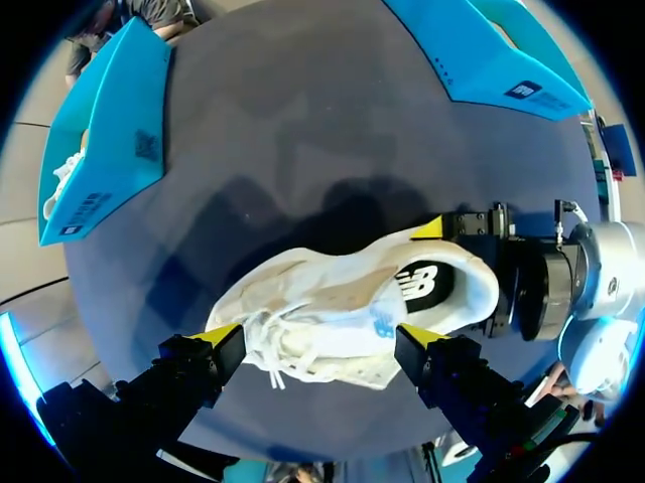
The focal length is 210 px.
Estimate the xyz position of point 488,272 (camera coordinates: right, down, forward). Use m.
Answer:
(0.126, 0.020, 0.123)

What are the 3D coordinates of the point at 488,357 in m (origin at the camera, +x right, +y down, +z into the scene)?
(0.290, 0.194, 0.245)

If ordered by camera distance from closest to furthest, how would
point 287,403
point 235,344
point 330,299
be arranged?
point 235,344
point 330,299
point 287,403

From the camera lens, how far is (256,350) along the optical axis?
6.21 inches

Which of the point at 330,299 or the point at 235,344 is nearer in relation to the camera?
the point at 235,344

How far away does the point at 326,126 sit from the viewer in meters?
0.21

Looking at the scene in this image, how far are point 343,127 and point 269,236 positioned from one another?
150 mm

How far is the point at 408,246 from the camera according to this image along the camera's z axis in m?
0.16

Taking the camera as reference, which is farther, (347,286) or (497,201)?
(497,201)

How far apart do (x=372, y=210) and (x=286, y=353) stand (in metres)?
0.17

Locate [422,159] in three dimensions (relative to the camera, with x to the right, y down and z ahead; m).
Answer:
(0.119, -0.101, 0.214)

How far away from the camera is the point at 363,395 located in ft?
0.85

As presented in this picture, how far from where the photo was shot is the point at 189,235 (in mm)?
238

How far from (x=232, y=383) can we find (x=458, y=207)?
1.354ft

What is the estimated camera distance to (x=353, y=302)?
5.17 inches

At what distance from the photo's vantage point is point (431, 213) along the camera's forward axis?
0.728 ft

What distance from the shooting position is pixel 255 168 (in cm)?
22.4

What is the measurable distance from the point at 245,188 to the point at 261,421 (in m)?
0.39

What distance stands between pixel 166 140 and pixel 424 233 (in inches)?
13.95

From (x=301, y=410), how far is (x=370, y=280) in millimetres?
281

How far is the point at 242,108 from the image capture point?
0.700 ft

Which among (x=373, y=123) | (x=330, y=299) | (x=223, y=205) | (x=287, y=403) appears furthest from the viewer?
(x=287, y=403)

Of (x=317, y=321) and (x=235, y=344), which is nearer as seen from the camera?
(x=235, y=344)
